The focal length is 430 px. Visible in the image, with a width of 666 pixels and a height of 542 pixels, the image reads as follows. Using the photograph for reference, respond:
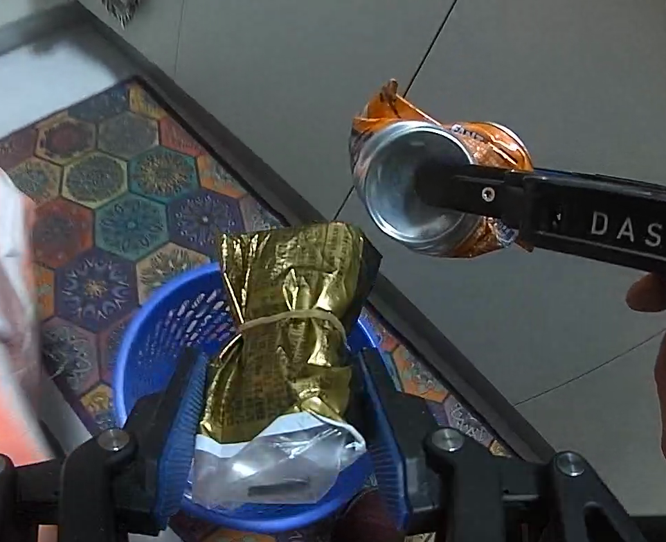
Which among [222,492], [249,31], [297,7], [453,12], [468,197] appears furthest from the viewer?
[249,31]

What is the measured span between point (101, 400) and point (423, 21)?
2.093 feet

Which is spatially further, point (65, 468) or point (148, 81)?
point (148, 81)

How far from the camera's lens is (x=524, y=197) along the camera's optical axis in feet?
0.398

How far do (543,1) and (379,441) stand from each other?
404 millimetres

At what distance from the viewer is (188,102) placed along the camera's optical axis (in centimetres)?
75.5

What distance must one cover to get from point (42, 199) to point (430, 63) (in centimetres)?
67.1

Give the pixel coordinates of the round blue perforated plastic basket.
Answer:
(155, 355)

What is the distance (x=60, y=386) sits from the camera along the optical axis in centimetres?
50.3

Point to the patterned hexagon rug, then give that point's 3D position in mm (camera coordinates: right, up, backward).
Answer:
(120, 182), at (-390, 162, -701)

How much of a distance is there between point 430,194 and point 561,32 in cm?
31.2

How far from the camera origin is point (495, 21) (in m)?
0.347

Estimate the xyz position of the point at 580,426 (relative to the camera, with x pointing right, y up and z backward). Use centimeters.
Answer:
(41.4, -25.7, -58.1)

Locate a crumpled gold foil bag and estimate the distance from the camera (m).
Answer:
[293, 321], 0.122 m

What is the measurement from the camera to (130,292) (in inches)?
24.14

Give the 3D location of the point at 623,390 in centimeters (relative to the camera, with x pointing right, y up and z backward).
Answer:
(42.5, -17.6, -49.2)

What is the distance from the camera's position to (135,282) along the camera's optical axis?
0.624 meters

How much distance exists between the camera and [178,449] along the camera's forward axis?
87mm

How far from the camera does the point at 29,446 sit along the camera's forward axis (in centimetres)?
10.8

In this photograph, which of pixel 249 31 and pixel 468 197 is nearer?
pixel 468 197
